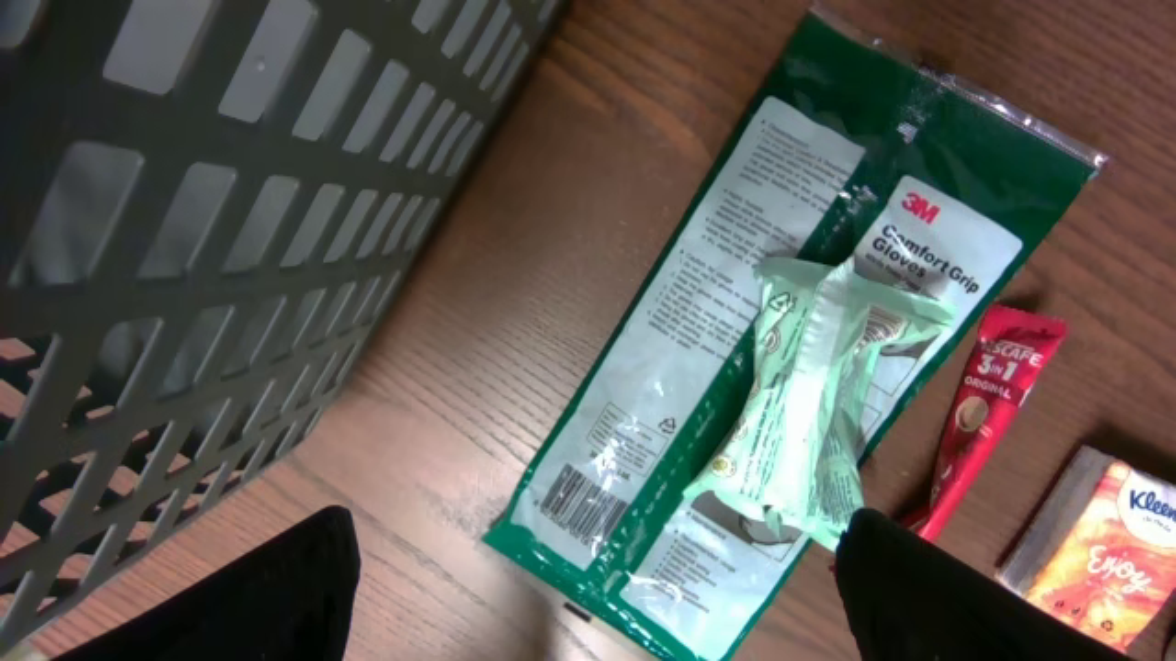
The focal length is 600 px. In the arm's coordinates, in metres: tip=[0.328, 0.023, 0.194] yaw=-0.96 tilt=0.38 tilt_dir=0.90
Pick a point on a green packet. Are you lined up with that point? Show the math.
Green packet: pixel (888, 171)
Going straight down, the gripper lands at: (633, 366)
Offset right in the image: about 0.111 m
Offset up in the image: about 0.090 m
Image right, in the arm's axes = (cos(yaw), sin(yaw)) = (cos(-0.96), sin(-0.96)) = (0.574, -0.819)
Image up, in the arm's axes = (-sin(yaw), cos(yaw)) = (0.819, 0.574)
Move = offset right * image right + offset up * image up = 0.111 * (0.574, -0.819) + 0.090 * (0.819, 0.574) = (0.137, -0.039) m
Target = tip + move = (0.328, 0.023) + (0.137, -0.039) = (0.465, -0.016) m
Distance to move = sqrt(0.137^2 + (-0.039)^2) = 0.142 m
Lined up (within 0.02 m)? 0.142 >= 0.02, so no
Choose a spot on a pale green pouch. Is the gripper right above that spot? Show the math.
Pale green pouch: pixel (835, 318)
Going straight down, the gripper lands at: (633, 366)
Offset right in the image: about 0.081 m
Offset up in the image: about 0.026 m
Image right, in the arm's axes = (cos(yaw), sin(yaw)) = (cos(-0.96), sin(-0.96)) = (0.574, -0.819)
Image up, in the arm's axes = (-sin(yaw), cos(yaw)) = (0.819, 0.574)
Move = offset right * image right + offset up * image up = 0.081 * (0.574, -0.819) + 0.026 * (0.819, 0.574) = (0.068, -0.051) m
Target = tip + move = (0.328, 0.023) + (0.068, -0.051) = (0.396, -0.028) m
Distance to move = sqrt(0.068^2 + (-0.051)^2) = 0.085 m
Lined up (within 0.02 m)? 0.085 >= 0.02, so no
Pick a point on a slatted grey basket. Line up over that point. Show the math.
Slatted grey basket: pixel (243, 136)
Going straight down, the gripper lands at: (633, 366)
Offset right in the image: about -0.069 m
Offset up in the image: about 0.068 m
Image right, in the arm's axes = (cos(yaw), sin(yaw)) = (cos(-0.96), sin(-0.96)) = (0.574, -0.819)
Image up, in the arm's axes = (-sin(yaw), cos(yaw)) = (0.819, 0.574)
Move = offset right * image right + offset up * image up = -0.069 * (0.574, -0.819) + 0.068 * (0.819, 0.574) = (0.016, 0.096) m
Target = tip + move = (0.328, 0.023) + (0.016, 0.096) = (0.344, 0.119) m
Distance to move = sqrt(0.016^2 + 0.096^2) = 0.097 m
Already lined up (within 0.02 m)? 0.097 >= 0.02, so no
